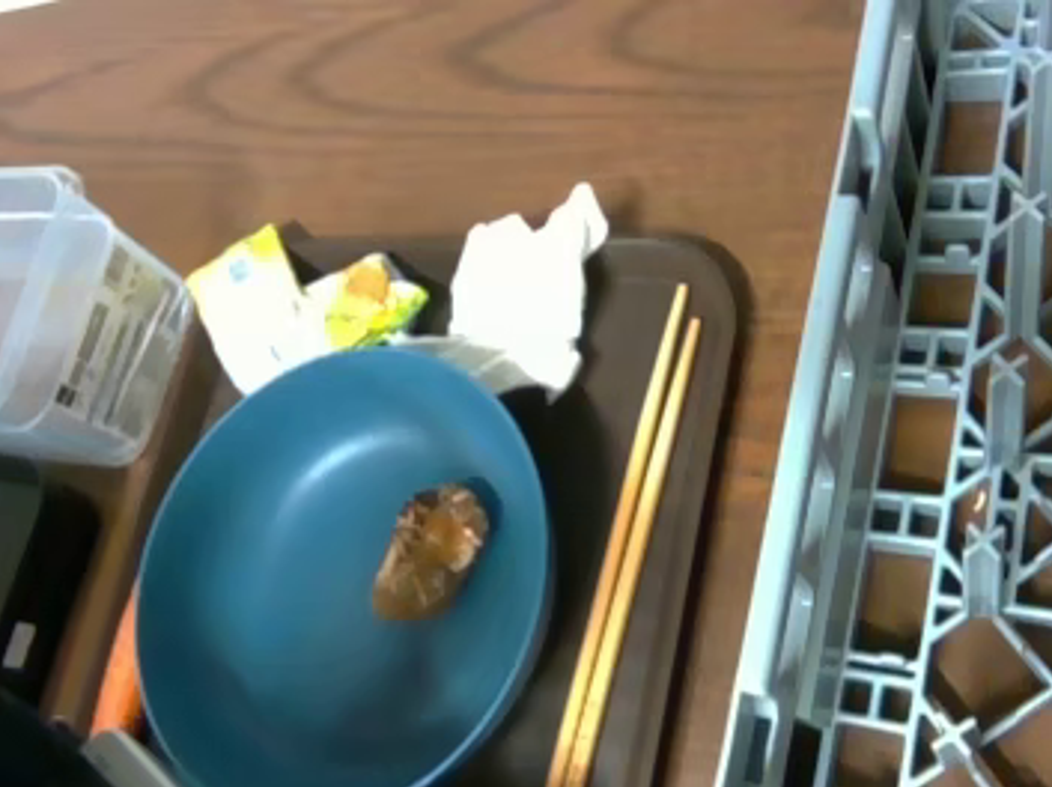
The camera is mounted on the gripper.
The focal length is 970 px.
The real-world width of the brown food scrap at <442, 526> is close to 3.5 centimeters.
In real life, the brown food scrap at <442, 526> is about 6.2 centimeters long.
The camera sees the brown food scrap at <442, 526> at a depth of 41.4 centimeters.
